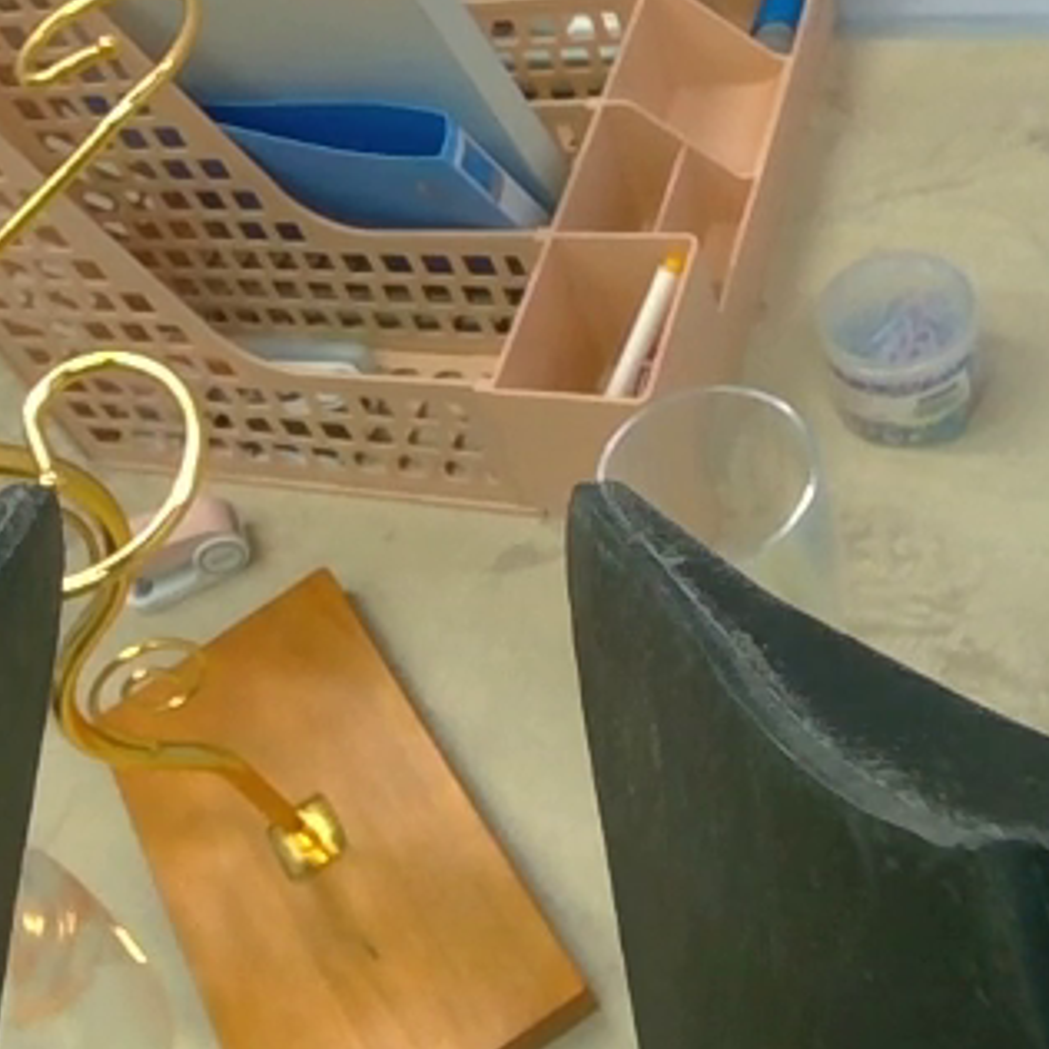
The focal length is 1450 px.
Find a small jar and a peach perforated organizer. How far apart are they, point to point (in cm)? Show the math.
Small jar: at (904, 297), depth ~ 56.8 cm
Peach perforated organizer: at (473, 313), depth ~ 66.3 cm
Difference across the image ~ 16.1 cm
Depth difference = 66.3 - 56.8 = 9.5 cm
Total distance = sqrt(difference across the image**2 + depth difference**2) = sqrt(16.1**2 + 9.5**2) = 18.7 cm
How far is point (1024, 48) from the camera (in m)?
0.688
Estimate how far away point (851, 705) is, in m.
0.087
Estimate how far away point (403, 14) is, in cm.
53.2
